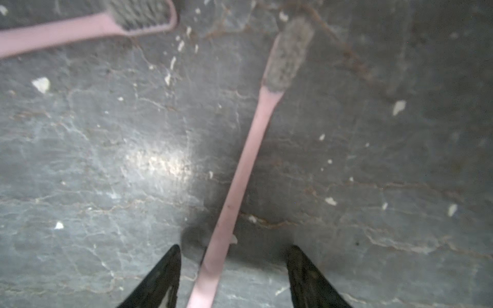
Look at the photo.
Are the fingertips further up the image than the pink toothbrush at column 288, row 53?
no

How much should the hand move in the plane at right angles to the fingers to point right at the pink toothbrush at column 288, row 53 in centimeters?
right 2.0 centimeters and up 9.1 centimeters

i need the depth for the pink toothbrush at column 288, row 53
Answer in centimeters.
about 6.8 centimeters

